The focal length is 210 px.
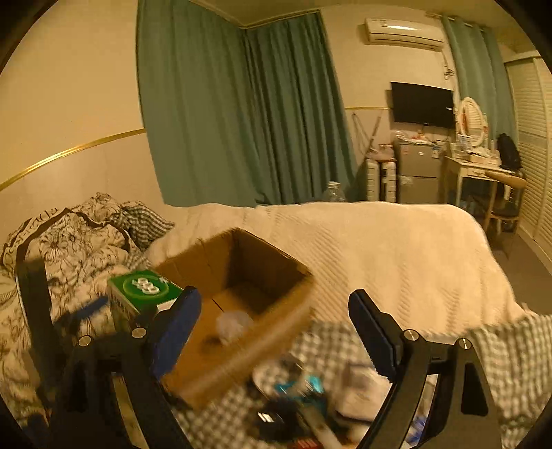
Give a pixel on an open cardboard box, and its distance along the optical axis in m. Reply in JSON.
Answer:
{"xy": [276, 272], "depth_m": 0.394}

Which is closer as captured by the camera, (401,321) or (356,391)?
(356,391)

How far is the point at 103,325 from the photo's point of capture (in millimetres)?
245

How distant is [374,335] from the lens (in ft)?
0.27

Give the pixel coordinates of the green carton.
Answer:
[144, 288]

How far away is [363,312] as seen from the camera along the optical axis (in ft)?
0.32

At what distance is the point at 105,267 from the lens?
399 mm

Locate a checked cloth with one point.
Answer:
(500,348)

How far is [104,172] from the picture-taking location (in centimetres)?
71.4

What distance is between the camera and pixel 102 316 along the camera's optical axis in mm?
251

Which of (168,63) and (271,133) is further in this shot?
(271,133)

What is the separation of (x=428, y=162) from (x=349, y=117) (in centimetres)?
93.2

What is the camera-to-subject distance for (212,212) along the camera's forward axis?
836 mm

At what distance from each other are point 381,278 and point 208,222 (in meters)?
0.61

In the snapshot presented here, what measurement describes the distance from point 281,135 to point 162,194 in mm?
1676

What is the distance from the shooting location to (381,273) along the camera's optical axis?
41.8 cm

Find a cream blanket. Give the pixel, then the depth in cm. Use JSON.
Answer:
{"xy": [396, 248], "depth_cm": 45.4}

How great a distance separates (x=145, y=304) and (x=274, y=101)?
8.271 ft

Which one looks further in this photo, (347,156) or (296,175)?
(296,175)

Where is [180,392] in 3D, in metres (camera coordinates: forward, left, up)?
(0.185, 0.115, -0.195)

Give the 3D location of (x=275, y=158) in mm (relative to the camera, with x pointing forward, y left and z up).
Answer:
(2447, 0, 873)
